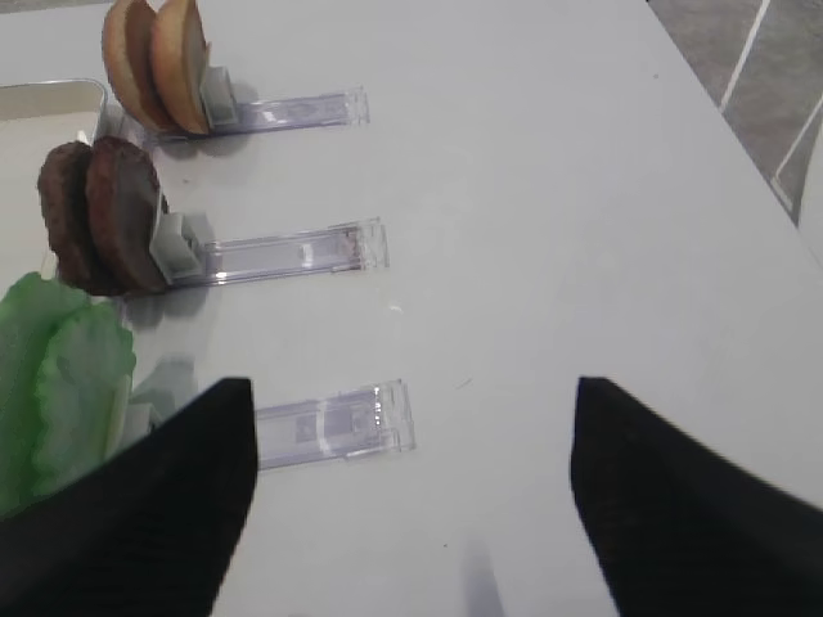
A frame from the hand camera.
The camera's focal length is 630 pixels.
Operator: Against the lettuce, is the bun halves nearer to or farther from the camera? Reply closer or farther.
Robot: farther
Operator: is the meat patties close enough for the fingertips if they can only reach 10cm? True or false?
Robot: false
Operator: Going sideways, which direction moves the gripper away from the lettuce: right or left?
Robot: right
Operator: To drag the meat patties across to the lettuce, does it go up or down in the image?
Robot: down
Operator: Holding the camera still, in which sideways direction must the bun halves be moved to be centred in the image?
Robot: right
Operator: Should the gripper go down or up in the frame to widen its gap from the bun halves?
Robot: down
